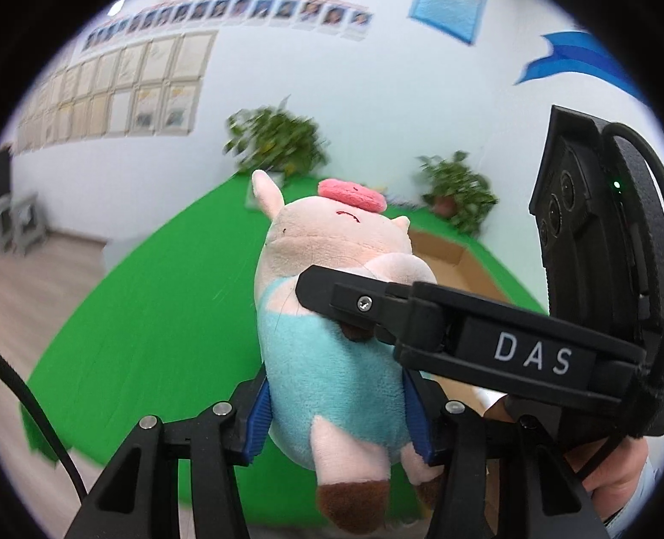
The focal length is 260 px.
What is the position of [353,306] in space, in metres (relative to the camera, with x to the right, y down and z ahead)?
(0.008, 0.013, 0.090)

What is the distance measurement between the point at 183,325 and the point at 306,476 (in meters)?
0.220

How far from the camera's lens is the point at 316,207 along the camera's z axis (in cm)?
13.7

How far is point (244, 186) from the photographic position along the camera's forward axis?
81.7 cm

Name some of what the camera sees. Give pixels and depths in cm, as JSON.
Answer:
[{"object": "plush pig", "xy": [336, 355], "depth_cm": 9.6}, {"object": "green table", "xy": [165, 312], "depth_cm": 28.3}]

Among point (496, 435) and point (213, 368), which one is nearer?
point (496, 435)

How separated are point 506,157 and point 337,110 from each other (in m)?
0.869

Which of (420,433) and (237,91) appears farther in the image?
(237,91)

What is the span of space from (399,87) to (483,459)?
1456mm

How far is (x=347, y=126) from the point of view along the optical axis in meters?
1.183

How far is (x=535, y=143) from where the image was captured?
2.594 feet

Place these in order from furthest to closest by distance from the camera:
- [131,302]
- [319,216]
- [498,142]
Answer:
1. [498,142]
2. [131,302]
3. [319,216]

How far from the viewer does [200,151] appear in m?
1.193

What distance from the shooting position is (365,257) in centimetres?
12.5

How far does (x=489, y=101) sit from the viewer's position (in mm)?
1063

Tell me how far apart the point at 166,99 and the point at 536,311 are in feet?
6.412

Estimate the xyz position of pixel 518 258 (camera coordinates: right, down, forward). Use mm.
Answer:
(761, -60, 879)

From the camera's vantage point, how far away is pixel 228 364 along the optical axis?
253 millimetres
